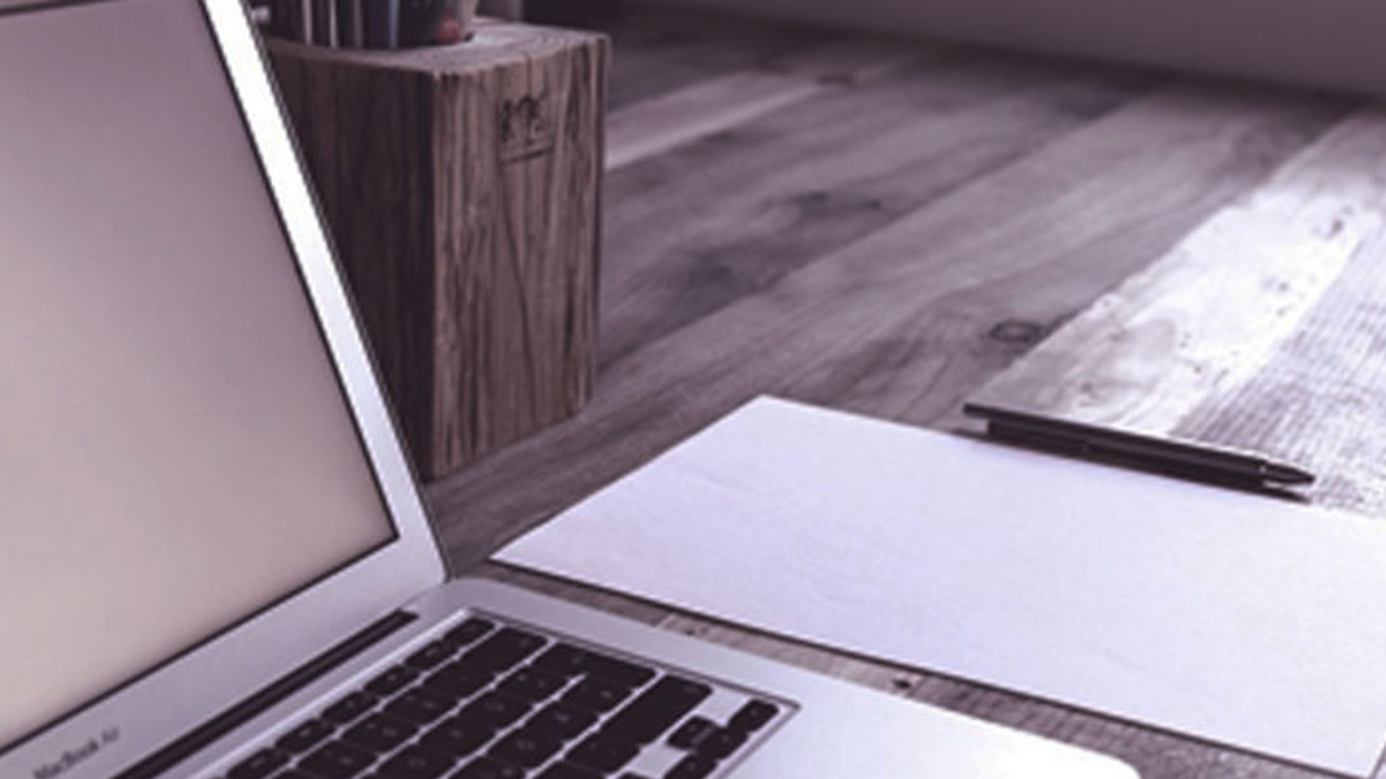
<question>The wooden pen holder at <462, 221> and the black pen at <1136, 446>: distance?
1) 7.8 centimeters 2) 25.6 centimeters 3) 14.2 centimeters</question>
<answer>2</answer>
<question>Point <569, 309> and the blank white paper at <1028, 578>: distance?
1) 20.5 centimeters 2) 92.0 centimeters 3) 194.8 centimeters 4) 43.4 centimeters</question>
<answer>1</answer>
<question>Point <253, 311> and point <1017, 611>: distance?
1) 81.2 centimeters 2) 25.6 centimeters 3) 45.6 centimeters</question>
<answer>2</answer>
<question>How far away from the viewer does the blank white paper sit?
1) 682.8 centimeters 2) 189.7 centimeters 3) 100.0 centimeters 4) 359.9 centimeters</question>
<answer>3</answer>
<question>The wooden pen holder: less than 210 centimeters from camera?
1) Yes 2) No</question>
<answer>1</answer>
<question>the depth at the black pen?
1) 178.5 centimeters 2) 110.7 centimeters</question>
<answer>2</answer>
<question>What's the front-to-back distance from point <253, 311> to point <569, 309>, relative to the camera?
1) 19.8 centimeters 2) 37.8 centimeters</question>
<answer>1</answer>
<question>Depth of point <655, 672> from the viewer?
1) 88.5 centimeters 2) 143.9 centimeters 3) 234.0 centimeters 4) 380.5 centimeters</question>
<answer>1</answer>
